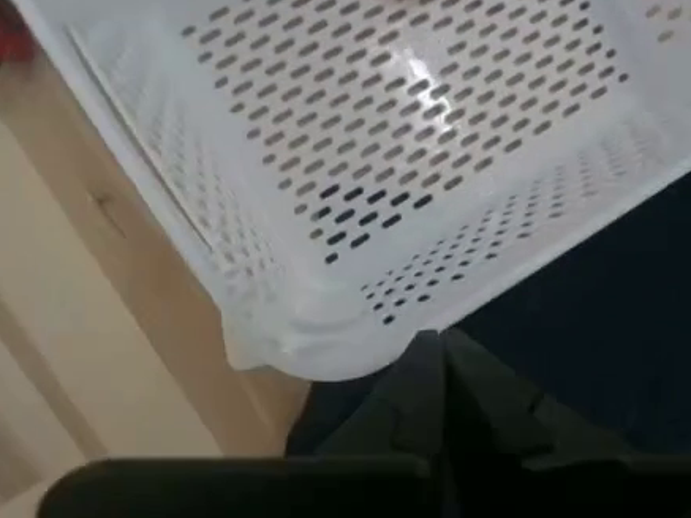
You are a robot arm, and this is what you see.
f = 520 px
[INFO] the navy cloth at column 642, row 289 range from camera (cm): 22
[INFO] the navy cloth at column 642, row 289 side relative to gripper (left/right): right
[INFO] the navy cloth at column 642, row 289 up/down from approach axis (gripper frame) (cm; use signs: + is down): 3
